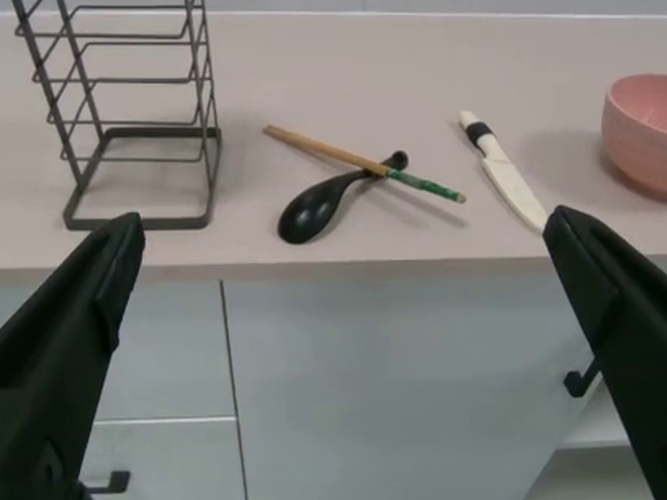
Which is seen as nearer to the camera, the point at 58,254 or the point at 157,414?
the point at 58,254

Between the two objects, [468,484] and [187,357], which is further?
[468,484]

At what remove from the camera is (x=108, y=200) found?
0.452 metres

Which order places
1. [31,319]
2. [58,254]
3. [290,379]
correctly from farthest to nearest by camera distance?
[290,379] → [58,254] → [31,319]

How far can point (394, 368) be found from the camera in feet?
1.717

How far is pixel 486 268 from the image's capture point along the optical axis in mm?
423

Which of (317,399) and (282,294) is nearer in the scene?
(282,294)

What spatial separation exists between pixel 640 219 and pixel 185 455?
1.726ft

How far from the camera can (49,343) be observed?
0.289 ft

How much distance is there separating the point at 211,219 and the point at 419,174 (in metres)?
0.200

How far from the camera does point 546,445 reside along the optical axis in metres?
0.659

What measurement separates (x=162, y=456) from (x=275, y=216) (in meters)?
0.345

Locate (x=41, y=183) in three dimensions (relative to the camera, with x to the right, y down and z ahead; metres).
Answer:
(-0.264, -0.060, 0.472)

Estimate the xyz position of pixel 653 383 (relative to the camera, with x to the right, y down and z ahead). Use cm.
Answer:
(5.5, 2.3, 9.3)

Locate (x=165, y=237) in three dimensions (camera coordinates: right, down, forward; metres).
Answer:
(-0.133, -0.009, 0.420)

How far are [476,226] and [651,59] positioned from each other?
537mm

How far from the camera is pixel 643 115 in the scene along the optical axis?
54.9cm

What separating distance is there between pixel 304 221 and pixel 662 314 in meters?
0.332

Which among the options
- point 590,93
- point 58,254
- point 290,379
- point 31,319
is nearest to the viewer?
point 31,319

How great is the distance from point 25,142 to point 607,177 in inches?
22.50

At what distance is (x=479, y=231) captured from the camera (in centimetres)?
44.7

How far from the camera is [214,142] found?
528mm

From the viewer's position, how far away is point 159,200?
1.492ft
